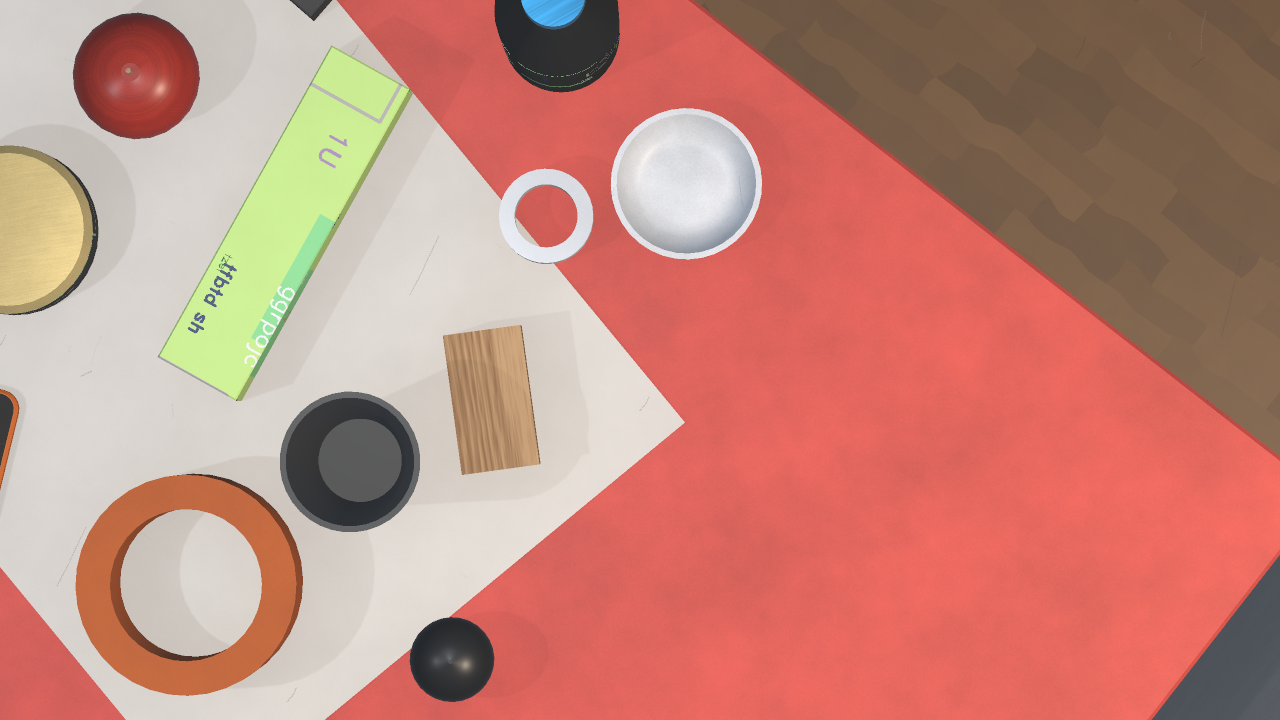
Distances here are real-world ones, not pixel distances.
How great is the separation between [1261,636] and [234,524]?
589mm

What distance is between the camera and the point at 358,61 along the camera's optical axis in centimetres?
242.8

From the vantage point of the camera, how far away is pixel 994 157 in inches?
128.47

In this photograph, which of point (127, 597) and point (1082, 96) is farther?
point (1082, 96)

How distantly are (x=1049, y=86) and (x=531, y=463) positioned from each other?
3.028 feet

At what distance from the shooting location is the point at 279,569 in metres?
2.415

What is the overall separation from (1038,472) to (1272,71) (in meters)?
0.867

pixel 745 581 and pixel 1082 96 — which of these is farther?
pixel 1082 96

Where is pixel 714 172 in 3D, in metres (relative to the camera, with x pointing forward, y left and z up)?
(2.462, -0.038, 0.096)

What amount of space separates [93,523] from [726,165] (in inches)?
14.60

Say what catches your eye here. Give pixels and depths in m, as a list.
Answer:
- box [285,224]: 2.427 m
- block [491,399]: 2.436 m

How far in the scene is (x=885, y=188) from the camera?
2466 millimetres

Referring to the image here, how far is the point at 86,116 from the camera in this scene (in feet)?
8.089

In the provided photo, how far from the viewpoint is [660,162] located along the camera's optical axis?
8.079ft

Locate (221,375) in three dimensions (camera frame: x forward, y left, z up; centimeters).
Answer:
(242.6, 21.0, -0.8)

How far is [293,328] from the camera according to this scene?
97.01 inches

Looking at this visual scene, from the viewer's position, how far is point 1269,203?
326.3 centimetres
